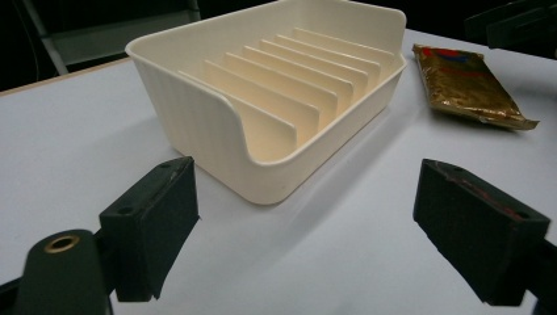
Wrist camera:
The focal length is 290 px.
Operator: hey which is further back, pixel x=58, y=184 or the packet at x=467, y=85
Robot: The packet at x=467, y=85 is more distant.
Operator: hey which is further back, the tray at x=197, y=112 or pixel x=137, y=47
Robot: Pixel x=137, y=47 is more distant.
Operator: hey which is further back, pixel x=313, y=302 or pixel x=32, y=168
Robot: Pixel x=32, y=168 is more distant.
